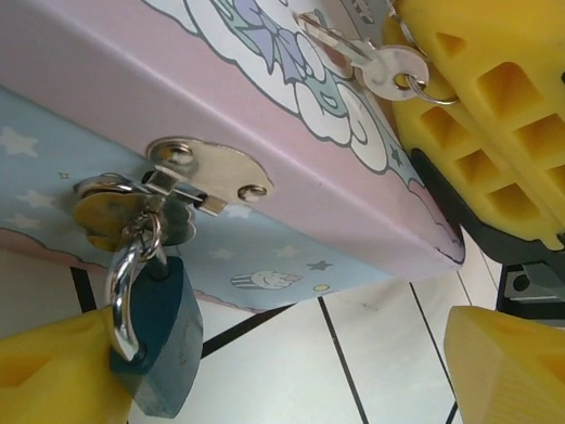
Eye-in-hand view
- how far is the padlock @ (155, 330) away from the gripper tips
In inches, please. Leave out the unit.
= 1.2
